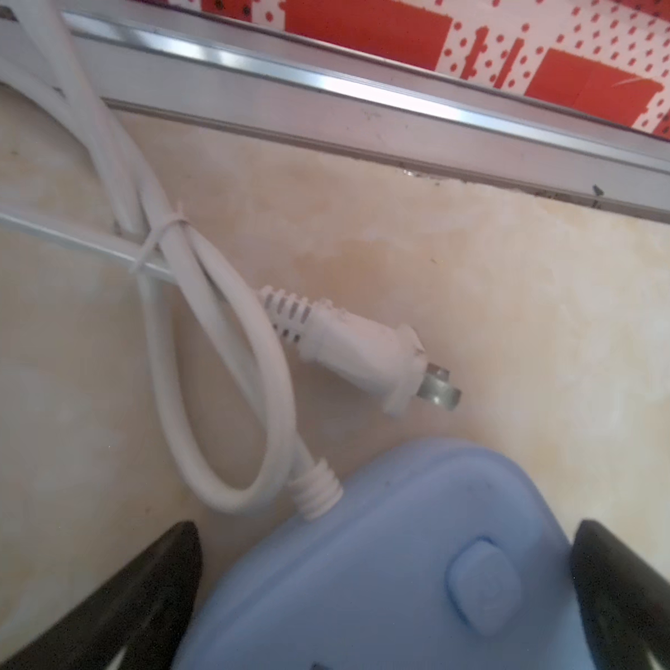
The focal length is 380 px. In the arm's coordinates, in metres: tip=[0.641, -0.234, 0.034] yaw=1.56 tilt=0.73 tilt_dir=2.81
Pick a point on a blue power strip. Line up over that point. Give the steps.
Blue power strip: pixel (381, 557)
Where the gripper would land: (382, 549)
Gap right in the image ≈ -0.005 m
Gap up in the image ≈ 0.003 m
Image right, in the arm's axes = (cos(yaw), sin(yaw)) = (cos(1.56), sin(1.56)) = (0.011, 1.000)
Image up, in the arm's axes = (-sin(yaw), cos(yaw)) = (-1.000, 0.011)
Move = gap right × image right + gap up × image up = -0.005 × (0.011, 1.000) + 0.003 × (-1.000, 0.011) = (-0.003, -0.005) m
Target = tip + move = (0.641, -0.234) + (-0.003, -0.005) = (0.638, -0.239) m
Length of the move = √((-0.003)² + (-0.005)²) = 0.006 m
Lined up before the move (within 0.02 m)? 0.006 < 0.02, so yes
